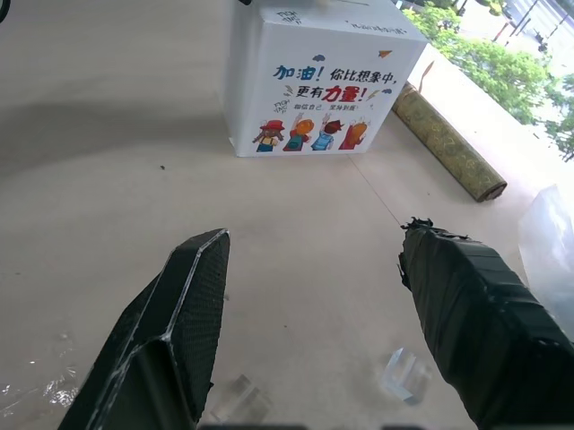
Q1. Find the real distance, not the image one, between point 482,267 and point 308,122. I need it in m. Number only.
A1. 0.315

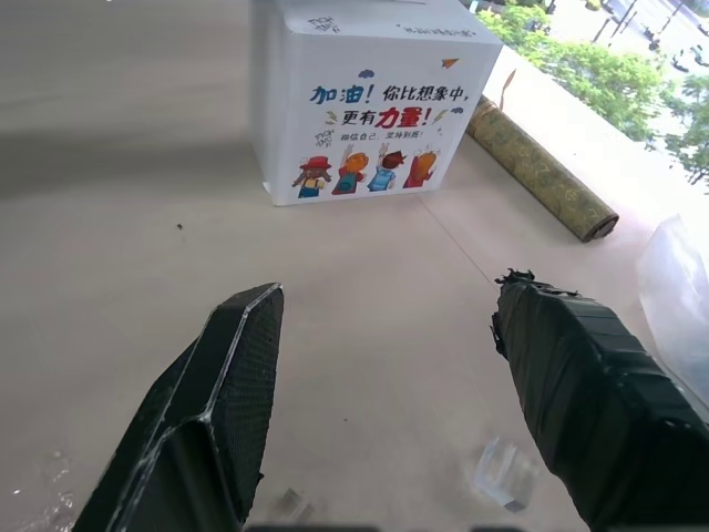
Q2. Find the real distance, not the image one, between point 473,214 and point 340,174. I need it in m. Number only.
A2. 0.148

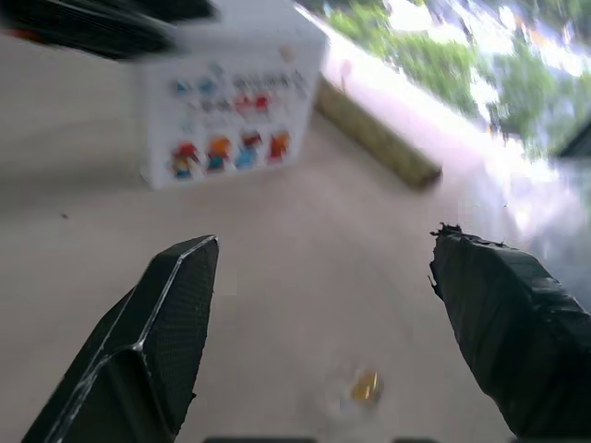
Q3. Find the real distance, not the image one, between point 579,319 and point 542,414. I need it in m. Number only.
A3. 0.018

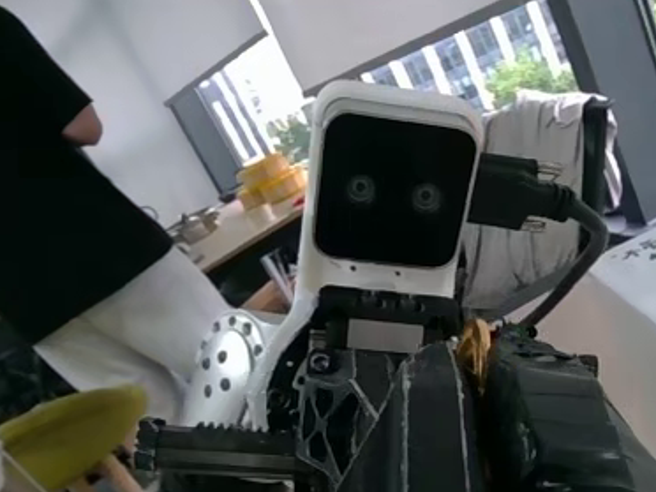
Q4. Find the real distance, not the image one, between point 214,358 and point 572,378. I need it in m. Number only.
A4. 0.232

